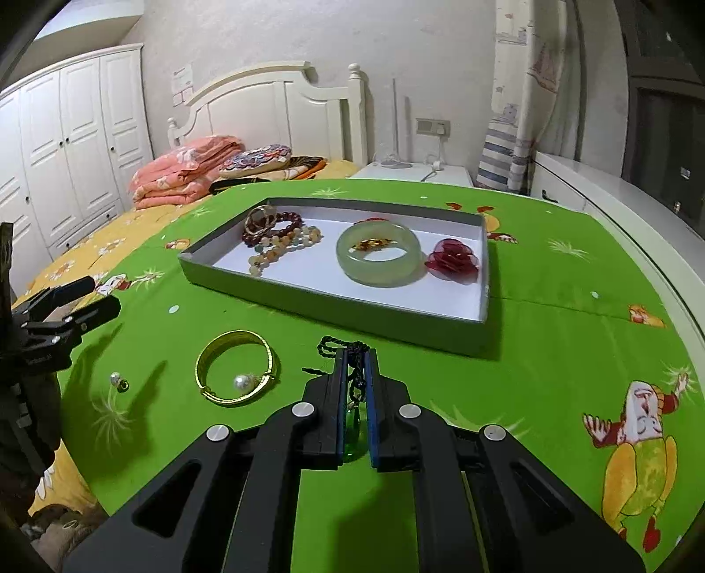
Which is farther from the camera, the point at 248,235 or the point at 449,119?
the point at 449,119

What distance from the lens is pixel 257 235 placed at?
30.9 cm

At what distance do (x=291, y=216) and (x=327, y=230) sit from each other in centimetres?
6.7

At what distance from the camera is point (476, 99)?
975 mm

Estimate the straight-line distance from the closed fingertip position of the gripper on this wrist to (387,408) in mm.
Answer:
51

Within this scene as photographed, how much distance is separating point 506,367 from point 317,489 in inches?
5.37

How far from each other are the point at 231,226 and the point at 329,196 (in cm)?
18.2

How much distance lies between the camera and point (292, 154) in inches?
55.79

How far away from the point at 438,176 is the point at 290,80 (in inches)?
38.28

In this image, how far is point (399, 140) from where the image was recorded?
124.1 centimetres

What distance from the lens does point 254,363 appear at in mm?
176

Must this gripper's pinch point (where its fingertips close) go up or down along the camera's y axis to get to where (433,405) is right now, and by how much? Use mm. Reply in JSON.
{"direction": "down", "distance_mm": 29}

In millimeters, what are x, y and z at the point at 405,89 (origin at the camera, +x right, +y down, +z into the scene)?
(251, -995, 1057)

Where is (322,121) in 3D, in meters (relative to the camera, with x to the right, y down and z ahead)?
(-0.172, -0.913, 1.253)

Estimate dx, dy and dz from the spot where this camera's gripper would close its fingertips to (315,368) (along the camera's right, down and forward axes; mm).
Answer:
(-27, 14, 41)

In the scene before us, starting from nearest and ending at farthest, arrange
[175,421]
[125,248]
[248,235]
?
1. [175,421]
2. [248,235]
3. [125,248]

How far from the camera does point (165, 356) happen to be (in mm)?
182

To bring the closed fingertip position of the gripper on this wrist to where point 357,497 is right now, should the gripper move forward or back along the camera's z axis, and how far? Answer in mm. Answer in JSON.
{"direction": "back", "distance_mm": 24}

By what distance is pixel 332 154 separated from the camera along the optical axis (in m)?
1.361

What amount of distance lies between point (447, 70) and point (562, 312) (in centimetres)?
133.3

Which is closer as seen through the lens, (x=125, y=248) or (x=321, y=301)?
(x=321, y=301)

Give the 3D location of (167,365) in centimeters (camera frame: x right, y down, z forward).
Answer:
(-15.0, 5.9, 17.5)

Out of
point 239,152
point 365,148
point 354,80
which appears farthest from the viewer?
point 239,152

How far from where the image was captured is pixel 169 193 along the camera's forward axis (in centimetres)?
118.6

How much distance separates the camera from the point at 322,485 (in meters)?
0.111

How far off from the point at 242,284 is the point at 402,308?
0.134m
